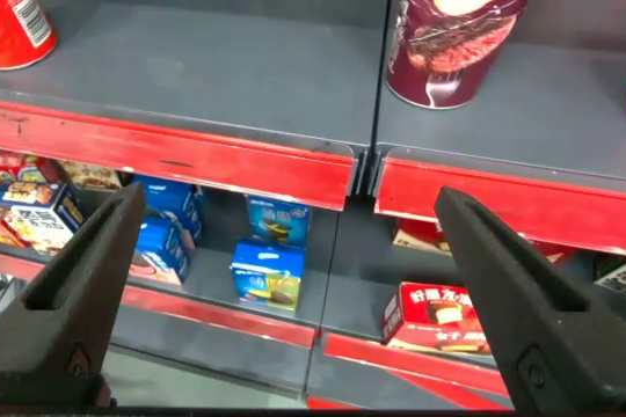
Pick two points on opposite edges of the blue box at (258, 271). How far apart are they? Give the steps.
Physical size ≈ 8.5 cm
Edges: (230, 267), (300, 279)
Size in pixels = √((300 - 230)² + (279 - 267)²) = 71 px
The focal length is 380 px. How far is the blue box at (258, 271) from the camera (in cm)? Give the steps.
Depth = focal length · physical size / size in pixels = 380 · 8.5 / 71 = 45.5 cm
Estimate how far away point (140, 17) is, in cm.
32.7
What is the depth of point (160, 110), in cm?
26.2
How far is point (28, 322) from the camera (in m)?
0.072
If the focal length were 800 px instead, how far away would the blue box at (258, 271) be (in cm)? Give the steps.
Depth = focal length · physical size / size in pixels = 800 · 8.5 / 71 = 95.8 cm
